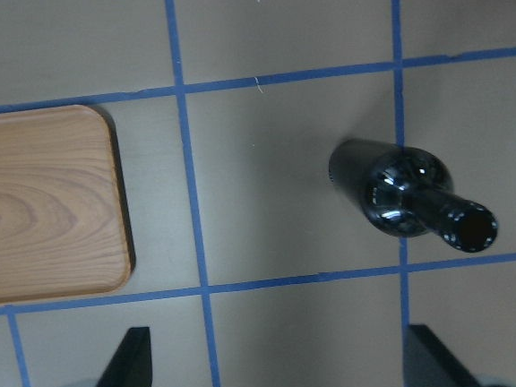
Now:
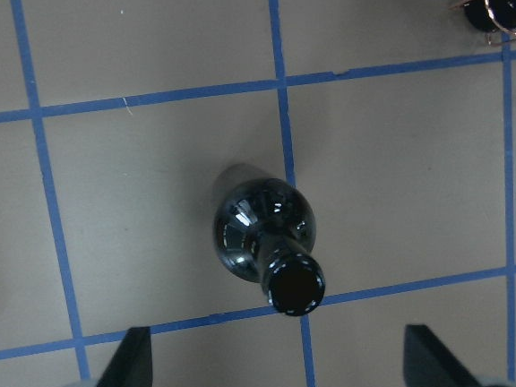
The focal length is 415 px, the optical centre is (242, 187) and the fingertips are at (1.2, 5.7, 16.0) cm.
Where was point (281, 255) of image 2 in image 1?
[455, 206]
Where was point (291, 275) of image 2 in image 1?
[471, 221]
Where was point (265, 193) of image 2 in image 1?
[409, 160]
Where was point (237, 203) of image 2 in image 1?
[384, 170]
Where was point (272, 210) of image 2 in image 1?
[419, 175]
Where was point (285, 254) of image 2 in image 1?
[459, 205]
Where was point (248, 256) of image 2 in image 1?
[405, 211]
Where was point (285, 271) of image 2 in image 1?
[465, 219]
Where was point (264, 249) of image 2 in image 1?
[426, 204]
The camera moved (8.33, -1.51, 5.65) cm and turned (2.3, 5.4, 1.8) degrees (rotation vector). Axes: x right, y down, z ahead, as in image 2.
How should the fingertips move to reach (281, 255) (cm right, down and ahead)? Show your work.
Same point in image 1: (455, 206)
Lens distortion: small
Without the rotation = (455, 206) rotated by (-2.3, -5.4, -1.8) degrees = (409, 216)
Disparity in x = 409 - 281 = 128 px
Pixels from centre = 409 - 242 = 167 px
Depth = (focal length · move right - pixels from centre · move ahead) / disparity = (415 · 8.33 - 167 · 5.65) / 128 = (3456.95 - 943.55) / 128 = 2513.4 / 128 = 19.6 cm
Right of the camera = (x - centre x) · depth / focal length = (281 - 242) · 19.6 / 415 = 1.8 cm
Down from the camera = (y - centre y) · depth / focal length = (255 - 187) · 19.6 / 415 = 3.2 cm
Offset = (right, down, depth) - fingertips = (1.8, 3.2, 19.6) - (1.2, 5.7, 16.0) = (0.6, -2.5, 3.6) cm
Between the fingers? no
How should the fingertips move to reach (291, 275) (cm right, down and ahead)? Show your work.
Same point in image 1: (471, 221)
Lens distortion: small
Without the rotation = (471, 221) rotated by (-2.3, -5.4, -1.8) degrees = (424, 230)
Disparity in x = 424 - 291 = 133 px
Pixels from centre = 424 - 242 = 182 px
Depth = (focal length · move right - pixels from centre · move ahead) / disparity = (415 · 8.33 - 182 · 5.65) / 133 = (3456.95 - 1028.3) / 133 = 2428.65 / 133 = 18.3 cm
Right of the camera = (x - centre x) · depth / focal length = (291 - 242) · 18.3 / 415 = 2.2 cm
Down from the camera = (y - centre y) · depth / focal length = (275 - 187) · 18.3 / 415 = 3.9 cm
Offset = (right, down, depth) - fingertips = (2.2, 3.9, 18.3) - (1.2, 5.7, 16.0) = (1.0, -1.8, 2.3) cm
Between the fingers? no
